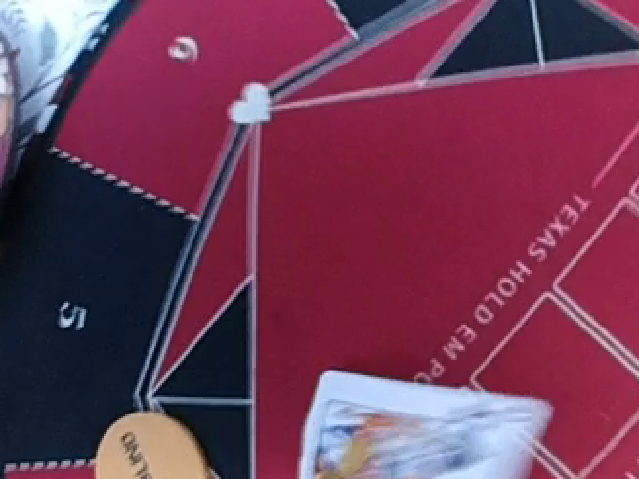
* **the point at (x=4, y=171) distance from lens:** 26.0 centimetres.
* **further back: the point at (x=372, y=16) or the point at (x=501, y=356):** The point at (x=372, y=16).
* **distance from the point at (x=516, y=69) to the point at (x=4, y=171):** 20.7 centimetres.
